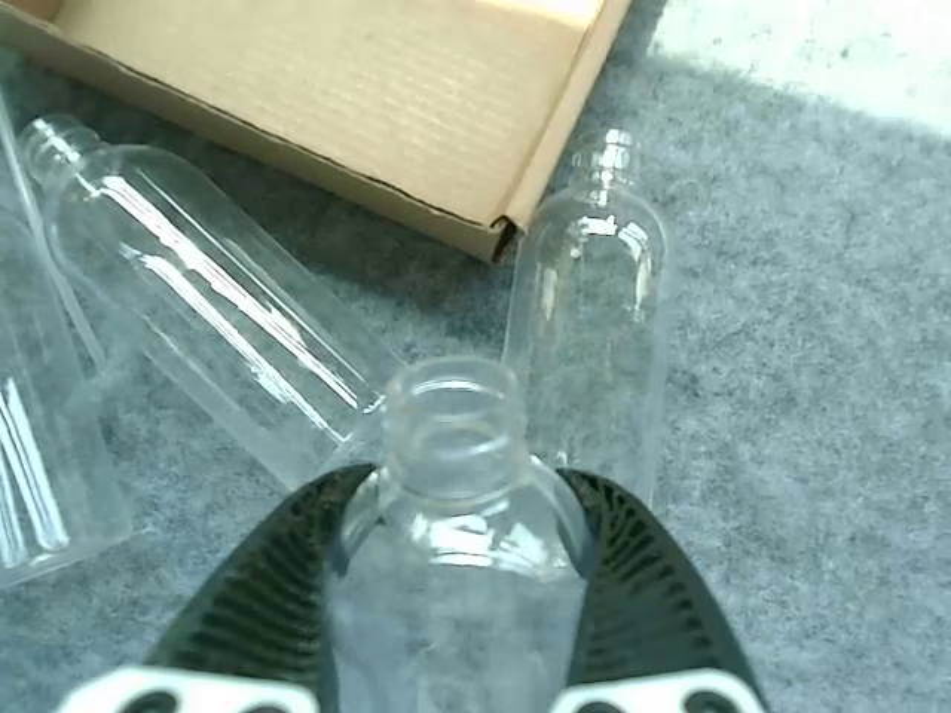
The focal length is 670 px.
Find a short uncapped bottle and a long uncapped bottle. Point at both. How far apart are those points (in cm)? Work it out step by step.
Short uncapped bottle: pixel (587, 312), depth ≈ 19.5 cm
Long uncapped bottle: pixel (210, 297), depth ≈ 18.8 cm
Gap across the image ≈ 10.7 cm
Depth gap = 19.5 − 18.8 = 0.7 cm
Straight-line distance = √(gap across the image² + depth gap²) = √(10.7² + 0.7²) = 10.7 cm
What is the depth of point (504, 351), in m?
0.19
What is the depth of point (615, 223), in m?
0.20
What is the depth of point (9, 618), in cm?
17.6
